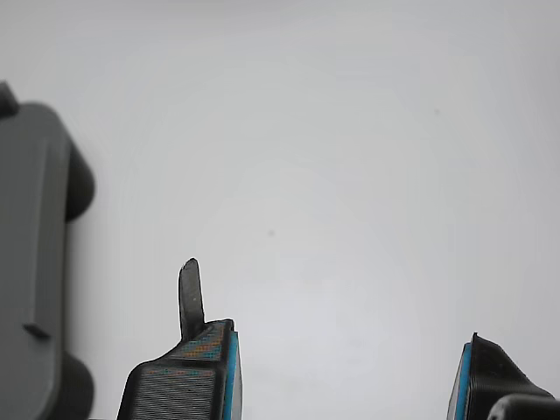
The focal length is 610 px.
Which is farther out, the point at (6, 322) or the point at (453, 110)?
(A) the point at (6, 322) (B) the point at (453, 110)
B
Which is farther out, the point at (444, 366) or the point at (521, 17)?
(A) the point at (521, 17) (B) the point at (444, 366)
A
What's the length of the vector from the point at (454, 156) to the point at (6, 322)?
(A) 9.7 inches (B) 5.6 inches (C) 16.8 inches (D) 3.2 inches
A
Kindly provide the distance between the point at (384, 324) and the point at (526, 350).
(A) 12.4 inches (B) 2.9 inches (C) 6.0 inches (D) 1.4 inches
B
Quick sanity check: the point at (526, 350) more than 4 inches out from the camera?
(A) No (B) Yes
B
